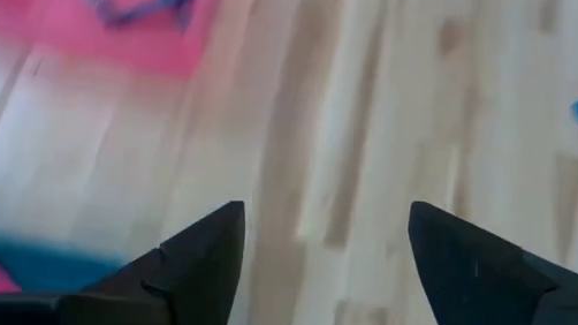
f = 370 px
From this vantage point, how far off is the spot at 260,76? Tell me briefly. About 345 mm from the camera.
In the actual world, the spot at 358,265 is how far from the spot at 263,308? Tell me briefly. Looks like 86 mm.
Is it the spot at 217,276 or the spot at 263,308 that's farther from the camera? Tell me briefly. That's the spot at 263,308.
